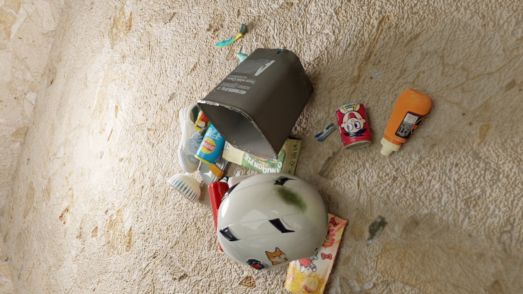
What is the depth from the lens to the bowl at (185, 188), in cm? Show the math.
Opposite edges: (169, 178), (198, 201)
True size across the line of sight ≈ 12.0 cm
Apparent size = sqrt((198 - 169)^2 + (201 - 178)^2) = 37 px
Focal length ≈ 370 px
Depth = focal length * true size / apparent size = 370 * 12.0 / 37 = 120.0 cm
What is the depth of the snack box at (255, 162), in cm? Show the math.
Opposite edges: (223, 152), (298, 155)
True size across the line of sight ≈ 21.3 cm
Apparent size = sqrt((298 - 223)^2 + (155 - 152)^2) = 75 px
Depth = focal length * true size / apparent size = 370 * 21.3 / 75 = 105.1 cm
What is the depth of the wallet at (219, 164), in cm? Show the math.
Opposite edges: (199, 175), (230, 162)
True size across the line of sight ≈ 10.6 cm
Apparent size = sqrt((230 - 199)^2 + (175 - 162)^2) = 34 px
Depth = focal length * true size / apparent size = 370 * 10.6 / 34 = 115.4 cm
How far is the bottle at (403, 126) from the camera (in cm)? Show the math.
Opposite edges: (427, 95), (381, 153)
True size across the line of sight ≈ 15.5 cm
Apparent size = sqrt((427 - 381)^2 + (153 - 95)^2) = 74 px
Depth = focal length * true size / apparent size = 370 * 15.5 / 74 = 77.5 cm
